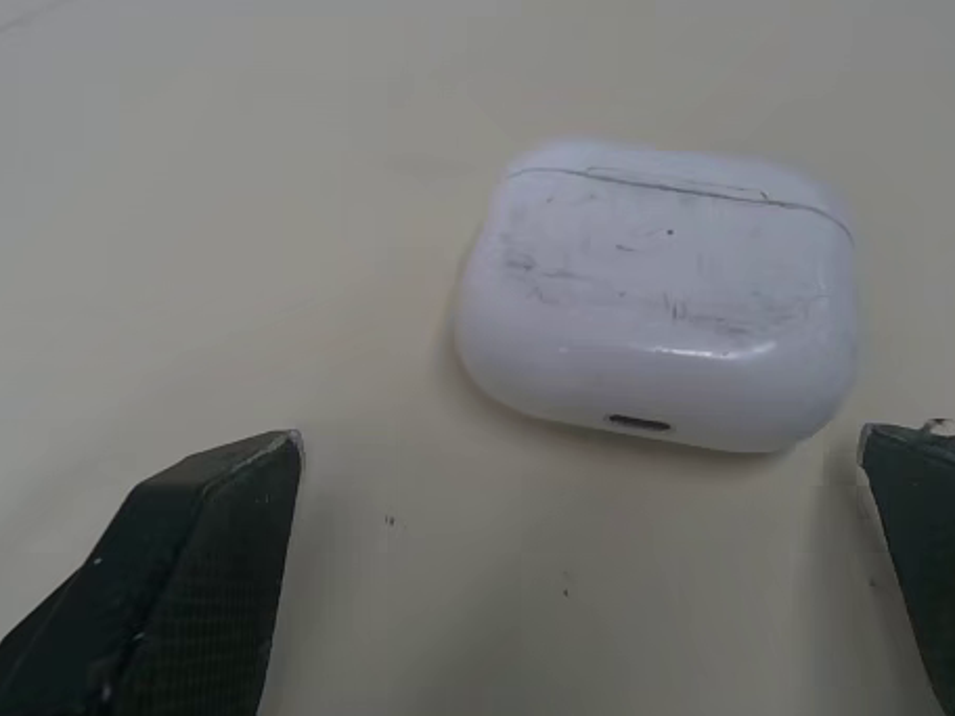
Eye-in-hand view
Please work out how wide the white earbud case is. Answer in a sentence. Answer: That'd be about 4.9 cm.
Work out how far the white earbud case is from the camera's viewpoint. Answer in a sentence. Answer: I'd estimate 10.1 cm.
